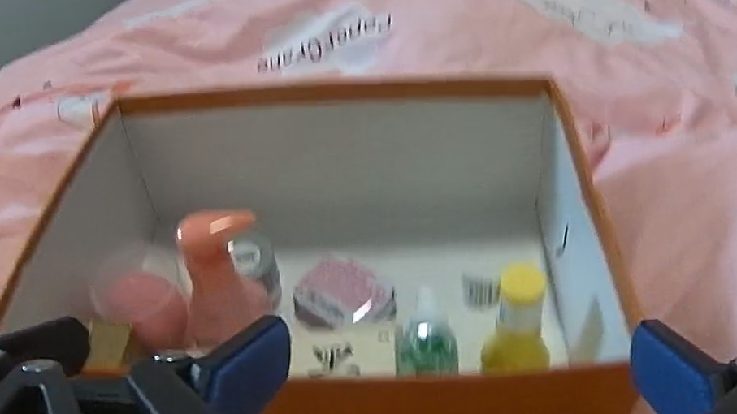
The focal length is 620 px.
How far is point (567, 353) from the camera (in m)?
0.352
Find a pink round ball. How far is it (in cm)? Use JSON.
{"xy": [140, 297], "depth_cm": 31.5}
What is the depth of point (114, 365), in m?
0.267
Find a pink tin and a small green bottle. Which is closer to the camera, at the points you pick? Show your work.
Pink tin: pixel (347, 293), depth ≈ 37.8 cm
Small green bottle: pixel (428, 342), depth ≈ 31.1 cm
Depths: 31.1 < 37.8
Closer to the camera: small green bottle
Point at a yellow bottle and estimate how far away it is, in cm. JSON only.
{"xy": [518, 325], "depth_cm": 30.0}
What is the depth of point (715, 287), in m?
0.284
